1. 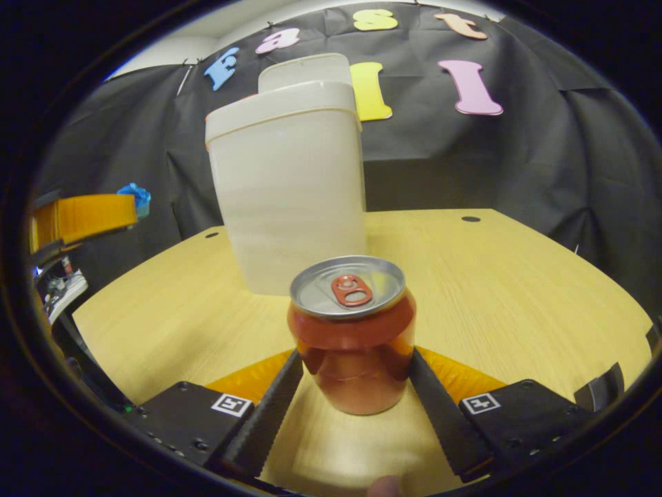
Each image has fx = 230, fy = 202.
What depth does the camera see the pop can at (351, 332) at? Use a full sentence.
The depth of the pop can at (351, 332) is 8.9 cm.
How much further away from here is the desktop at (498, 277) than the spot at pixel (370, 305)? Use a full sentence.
How much farther the desktop at (498, 277) is than the spot at pixel (370, 305) from the camera: 14.0 cm.
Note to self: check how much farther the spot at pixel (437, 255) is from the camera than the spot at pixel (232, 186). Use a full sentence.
The difference in camera distance, the spot at pixel (437, 255) minus the spot at pixel (232, 186), is 9.5 cm.
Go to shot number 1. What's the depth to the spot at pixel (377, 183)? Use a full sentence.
The distance from the camera to the spot at pixel (377, 183) comes out to 67.2 cm.
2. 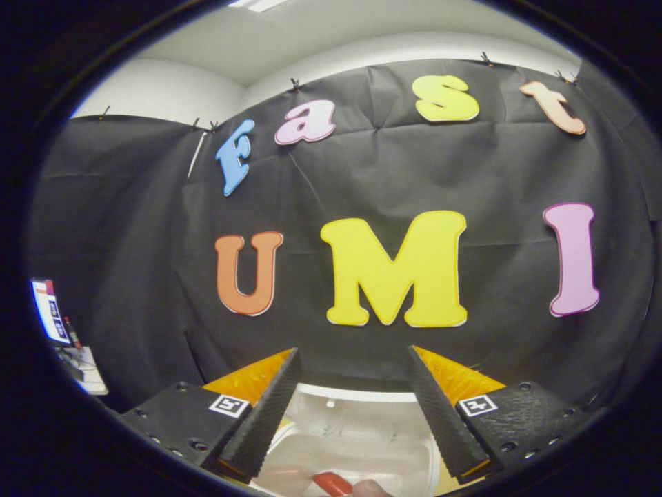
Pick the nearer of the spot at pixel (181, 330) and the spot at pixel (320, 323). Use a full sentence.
When the spot at pixel (181, 330) and the spot at pixel (320, 323) are compared by distance to the camera, the closer is the spot at pixel (320, 323).
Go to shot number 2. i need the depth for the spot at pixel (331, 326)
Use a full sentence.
Looking through the camera, the spot at pixel (331, 326) is about 53.4 cm away.
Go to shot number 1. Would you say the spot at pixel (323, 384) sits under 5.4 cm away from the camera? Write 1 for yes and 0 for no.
0
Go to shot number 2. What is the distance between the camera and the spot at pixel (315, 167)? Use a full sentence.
Relative to the camera, the spot at pixel (315, 167) sits at a depth of 60.2 cm.
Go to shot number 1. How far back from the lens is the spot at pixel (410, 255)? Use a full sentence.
Seen from the camera, the spot at pixel (410, 255) lies at a depth of 35.6 cm.
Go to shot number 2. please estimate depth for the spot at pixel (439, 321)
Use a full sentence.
The distance from the camera to the spot at pixel (439, 321) is 42.2 cm.
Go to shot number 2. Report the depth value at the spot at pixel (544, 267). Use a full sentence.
The z-distance from the camera to the spot at pixel (544, 267) is 31.1 cm.
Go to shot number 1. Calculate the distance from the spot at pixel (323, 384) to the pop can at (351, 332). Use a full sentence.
As the crow flies, the spot at pixel (323, 384) to the pop can at (351, 332) is 5.6 cm.
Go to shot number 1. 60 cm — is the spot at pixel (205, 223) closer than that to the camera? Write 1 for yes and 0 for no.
0
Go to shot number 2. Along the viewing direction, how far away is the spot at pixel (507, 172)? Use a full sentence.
Looking through the camera, the spot at pixel (507, 172) is about 37.2 cm away.
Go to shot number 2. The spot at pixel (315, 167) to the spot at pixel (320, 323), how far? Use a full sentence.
As the crow flies, the spot at pixel (315, 167) to the spot at pixel (320, 323) is 49.1 cm.
